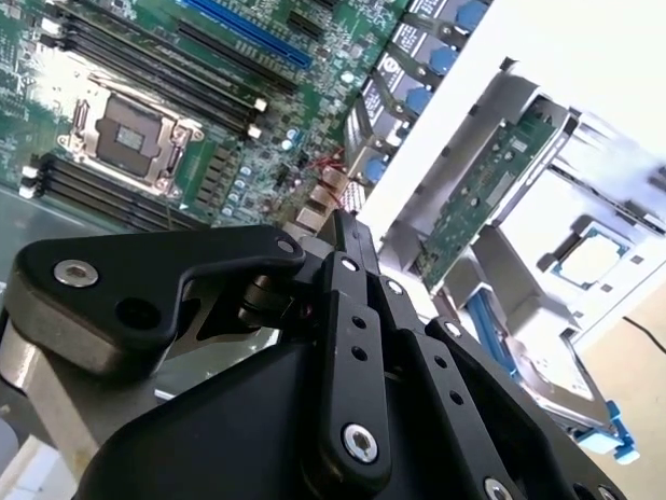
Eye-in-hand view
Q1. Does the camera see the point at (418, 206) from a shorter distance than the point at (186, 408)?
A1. no

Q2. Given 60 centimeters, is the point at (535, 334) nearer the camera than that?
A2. yes

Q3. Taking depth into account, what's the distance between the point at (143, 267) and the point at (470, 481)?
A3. about 6.6 centimeters

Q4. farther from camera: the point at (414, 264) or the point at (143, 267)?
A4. the point at (414, 264)

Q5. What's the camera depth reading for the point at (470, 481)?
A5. about 6.4 centimeters

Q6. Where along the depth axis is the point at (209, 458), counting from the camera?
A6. about 5.7 centimeters

